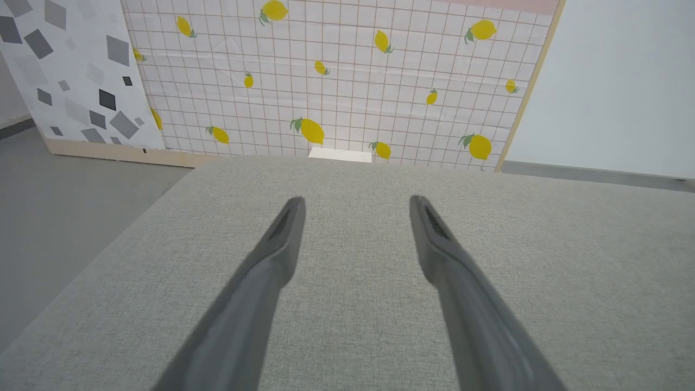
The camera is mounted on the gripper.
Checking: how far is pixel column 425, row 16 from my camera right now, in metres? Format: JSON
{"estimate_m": 0.743}
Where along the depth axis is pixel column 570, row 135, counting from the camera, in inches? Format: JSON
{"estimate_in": 41.8}
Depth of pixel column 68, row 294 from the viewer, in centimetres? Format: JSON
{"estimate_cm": 21.6}
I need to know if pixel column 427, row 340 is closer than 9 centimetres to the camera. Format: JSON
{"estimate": false}
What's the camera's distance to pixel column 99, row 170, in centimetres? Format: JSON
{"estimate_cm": 105.6}
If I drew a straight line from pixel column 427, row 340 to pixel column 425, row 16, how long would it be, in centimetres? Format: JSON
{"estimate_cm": 82.1}
